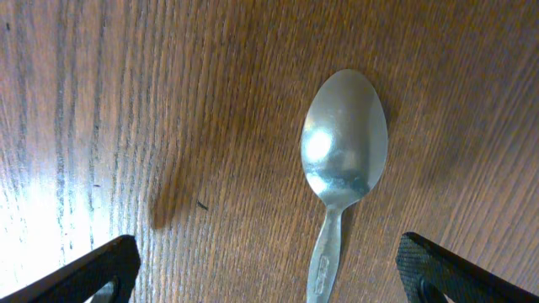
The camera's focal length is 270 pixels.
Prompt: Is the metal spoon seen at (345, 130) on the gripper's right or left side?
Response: right

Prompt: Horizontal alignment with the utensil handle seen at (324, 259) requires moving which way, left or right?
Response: right

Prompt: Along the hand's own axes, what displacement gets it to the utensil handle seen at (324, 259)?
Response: right by 0.024 metres, down by 0.020 metres, forward by 0.014 metres

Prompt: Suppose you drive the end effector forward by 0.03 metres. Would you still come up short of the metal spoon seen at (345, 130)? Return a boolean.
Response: false

